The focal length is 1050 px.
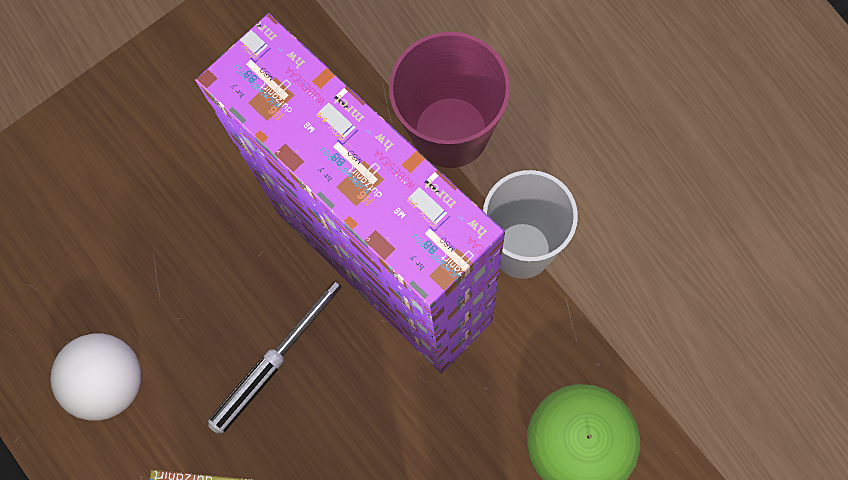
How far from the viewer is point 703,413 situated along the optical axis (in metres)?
0.81

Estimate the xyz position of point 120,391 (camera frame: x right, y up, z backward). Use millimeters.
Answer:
(-228, -114, -785)

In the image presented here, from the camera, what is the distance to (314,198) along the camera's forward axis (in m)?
0.59

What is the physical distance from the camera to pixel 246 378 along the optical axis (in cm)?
82.0

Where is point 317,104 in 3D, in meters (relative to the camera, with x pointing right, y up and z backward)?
(-0.060, 0.077, -0.592)

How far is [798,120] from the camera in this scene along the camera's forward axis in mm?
873

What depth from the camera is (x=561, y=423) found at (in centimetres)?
74.5

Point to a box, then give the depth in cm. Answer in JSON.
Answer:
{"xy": [359, 191], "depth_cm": 57.8}

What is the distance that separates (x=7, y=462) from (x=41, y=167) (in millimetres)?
761

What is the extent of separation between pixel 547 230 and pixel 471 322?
0.438 feet

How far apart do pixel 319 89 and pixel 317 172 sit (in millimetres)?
50

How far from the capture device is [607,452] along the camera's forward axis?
73.7 cm

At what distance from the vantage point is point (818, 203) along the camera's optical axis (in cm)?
85.4

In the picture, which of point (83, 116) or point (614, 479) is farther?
point (83, 116)

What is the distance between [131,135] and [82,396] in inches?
9.29

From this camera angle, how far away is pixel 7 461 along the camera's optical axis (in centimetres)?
149.2

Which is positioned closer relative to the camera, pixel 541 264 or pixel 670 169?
pixel 541 264

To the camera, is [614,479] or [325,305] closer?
[614,479]

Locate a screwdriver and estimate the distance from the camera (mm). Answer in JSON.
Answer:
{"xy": [265, 368], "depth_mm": 820}
